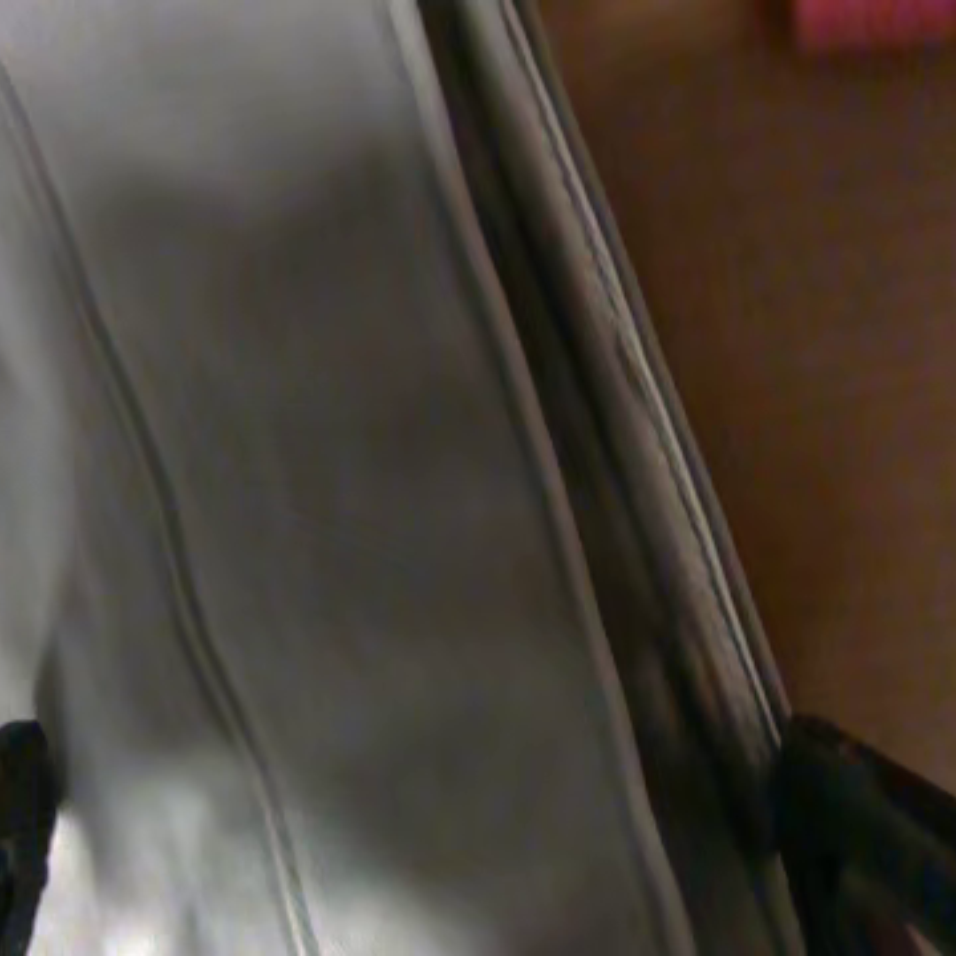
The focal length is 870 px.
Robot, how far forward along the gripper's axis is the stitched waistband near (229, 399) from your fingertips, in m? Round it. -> 0.02 m
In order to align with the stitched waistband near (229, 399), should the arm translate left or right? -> left
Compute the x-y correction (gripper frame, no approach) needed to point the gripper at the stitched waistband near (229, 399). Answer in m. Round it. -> 0.02 m to the left, 0.04 m up
